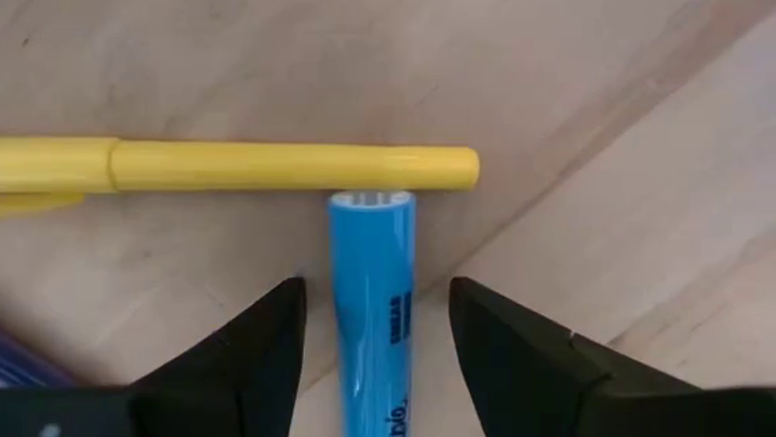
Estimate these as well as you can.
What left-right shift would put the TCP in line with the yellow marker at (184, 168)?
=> left 4.2 centimetres
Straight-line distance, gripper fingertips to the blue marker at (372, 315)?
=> 1.8 centimetres
